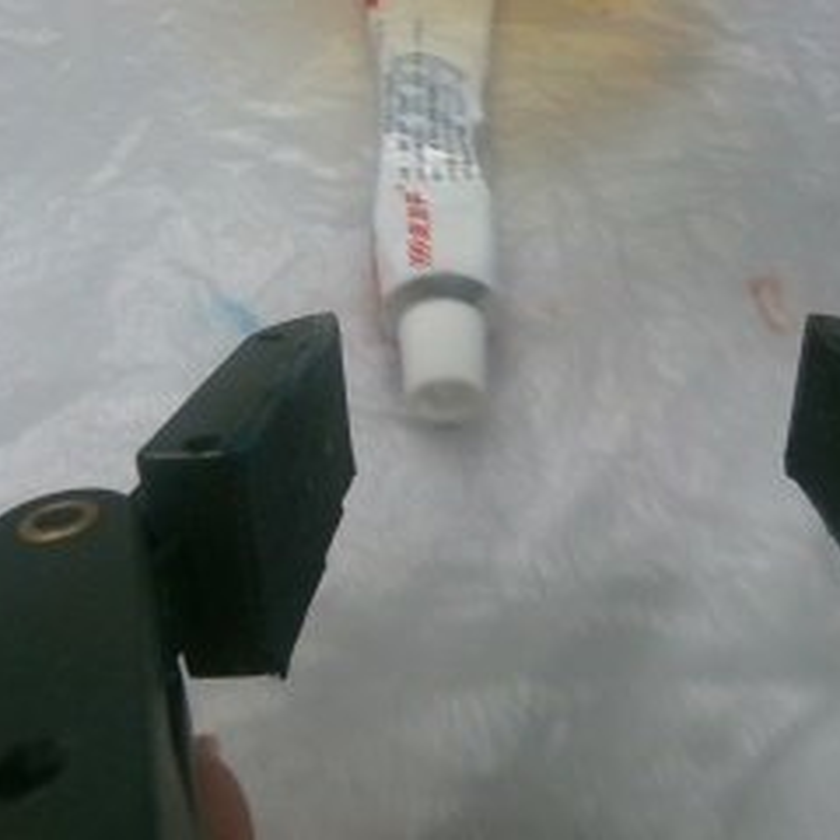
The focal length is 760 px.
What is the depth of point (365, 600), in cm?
11.8
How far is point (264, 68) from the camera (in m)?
0.173
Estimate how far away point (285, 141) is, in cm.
16.3
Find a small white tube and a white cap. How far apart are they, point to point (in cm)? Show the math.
Small white tube: at (442, 85), depth: about 16.0 cm
White cap: at (442, 323), depth: about 12.7 cm
Offset in the image plane: about 5.5 cm
Depth offset = 16.0 - 12.7 = 3.3 cm
Distance = sqrt(offset in the image plane^2 + depth offset^2) = sqrt(5.5^2 + 3.3^2) = 6.4 cm
